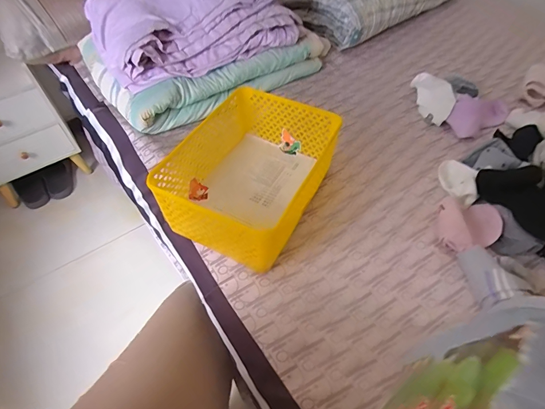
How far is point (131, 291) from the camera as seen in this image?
1247 millimetres

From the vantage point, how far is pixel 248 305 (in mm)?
494

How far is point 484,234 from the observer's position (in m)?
0.541

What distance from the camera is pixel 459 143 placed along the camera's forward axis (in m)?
0.673

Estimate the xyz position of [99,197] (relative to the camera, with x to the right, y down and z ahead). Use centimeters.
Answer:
(-67.3, -2.8, 131.5)

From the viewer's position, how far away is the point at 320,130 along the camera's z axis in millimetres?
607

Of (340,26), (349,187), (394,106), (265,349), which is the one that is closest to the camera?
(265,349)

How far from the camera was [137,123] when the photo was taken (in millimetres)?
684

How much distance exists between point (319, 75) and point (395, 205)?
15.92 inches

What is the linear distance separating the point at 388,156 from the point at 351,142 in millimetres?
77

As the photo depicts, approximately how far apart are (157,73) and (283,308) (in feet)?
1.770

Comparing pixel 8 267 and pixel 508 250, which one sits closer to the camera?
pixel 508 250

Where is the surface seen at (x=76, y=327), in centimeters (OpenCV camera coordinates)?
(-67.8, 42.8, 117.0)

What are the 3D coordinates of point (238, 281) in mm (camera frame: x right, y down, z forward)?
(-51, 117, 514)

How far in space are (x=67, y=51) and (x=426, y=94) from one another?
2.813ft

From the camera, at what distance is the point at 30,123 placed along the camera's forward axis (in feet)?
3.375

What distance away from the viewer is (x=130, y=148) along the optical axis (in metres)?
0.699

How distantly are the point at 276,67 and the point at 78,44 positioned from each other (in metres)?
0.511

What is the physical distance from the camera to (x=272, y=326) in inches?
18.58

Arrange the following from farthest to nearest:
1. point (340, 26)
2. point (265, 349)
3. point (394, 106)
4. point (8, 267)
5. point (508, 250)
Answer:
point (8, 267) > point (340, 26) > point (394, 106) > point (508, 250) > point (265, 349)

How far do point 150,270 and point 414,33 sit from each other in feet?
3.757

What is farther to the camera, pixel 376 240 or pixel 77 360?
pixel 77 360

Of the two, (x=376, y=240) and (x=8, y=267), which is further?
(x=8, y=267)
